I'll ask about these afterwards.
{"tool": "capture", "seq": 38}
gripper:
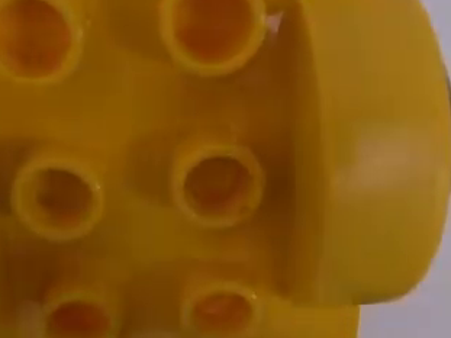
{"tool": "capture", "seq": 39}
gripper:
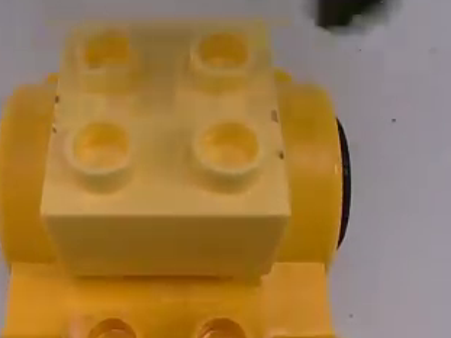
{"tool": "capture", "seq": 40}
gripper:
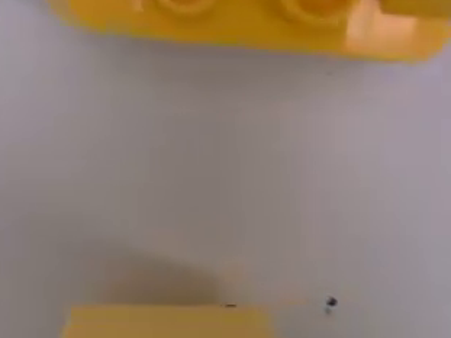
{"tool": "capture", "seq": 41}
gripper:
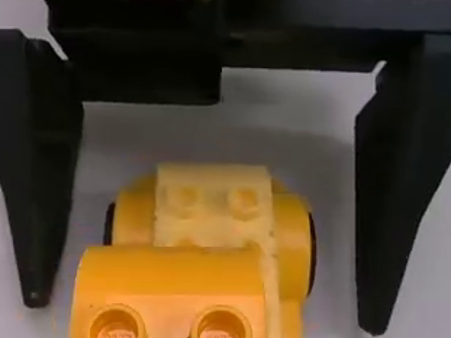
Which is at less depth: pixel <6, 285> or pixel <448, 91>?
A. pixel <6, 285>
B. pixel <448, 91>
B.
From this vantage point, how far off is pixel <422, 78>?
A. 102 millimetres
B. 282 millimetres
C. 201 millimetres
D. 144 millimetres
D.
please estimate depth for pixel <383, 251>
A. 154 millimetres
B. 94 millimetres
A.
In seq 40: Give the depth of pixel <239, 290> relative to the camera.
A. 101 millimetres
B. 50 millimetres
A.
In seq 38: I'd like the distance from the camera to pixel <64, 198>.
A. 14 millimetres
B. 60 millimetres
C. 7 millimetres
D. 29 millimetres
B.
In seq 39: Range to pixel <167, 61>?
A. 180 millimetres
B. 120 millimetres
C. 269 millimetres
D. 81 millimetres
D.
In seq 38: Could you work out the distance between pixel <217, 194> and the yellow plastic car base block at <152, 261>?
12 millimetres
